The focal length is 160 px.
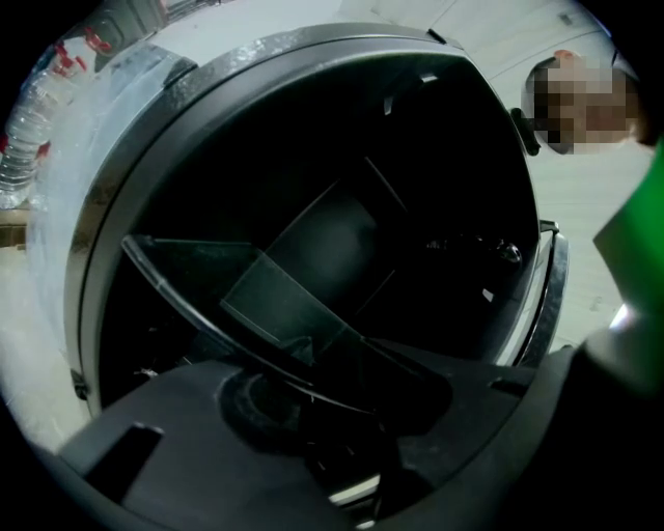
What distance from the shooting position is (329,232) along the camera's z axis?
1.114 ft

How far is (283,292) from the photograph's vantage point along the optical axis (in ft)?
1.01

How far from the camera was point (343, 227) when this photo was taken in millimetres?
349

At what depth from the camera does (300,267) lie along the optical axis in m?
0.33

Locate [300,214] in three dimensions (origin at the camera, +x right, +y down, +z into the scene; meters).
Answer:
(-0.068, -0.104, 0.313)

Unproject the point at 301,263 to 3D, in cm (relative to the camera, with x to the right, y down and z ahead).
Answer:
(-6.8, 0.0, 32.9)

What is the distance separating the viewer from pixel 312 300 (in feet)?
1.11

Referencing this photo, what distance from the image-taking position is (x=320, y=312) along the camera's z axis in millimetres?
342

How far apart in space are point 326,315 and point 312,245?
16.3 cm

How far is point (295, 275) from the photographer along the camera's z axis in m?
0.33

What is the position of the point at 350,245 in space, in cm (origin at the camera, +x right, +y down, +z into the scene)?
(4.0, -4.3, 35.9)

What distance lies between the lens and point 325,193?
0.32 m

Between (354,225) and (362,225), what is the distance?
0.073ft

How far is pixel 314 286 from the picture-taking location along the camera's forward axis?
0.35 m
